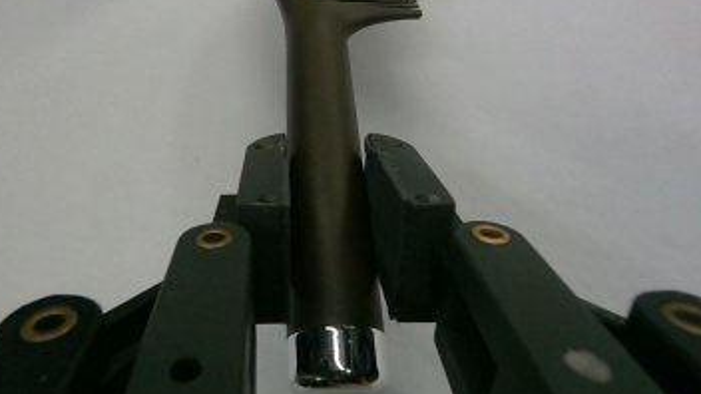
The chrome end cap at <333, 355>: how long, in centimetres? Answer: About 1.4 centimetres
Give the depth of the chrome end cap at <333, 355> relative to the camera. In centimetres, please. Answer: About 7.1 centimetres
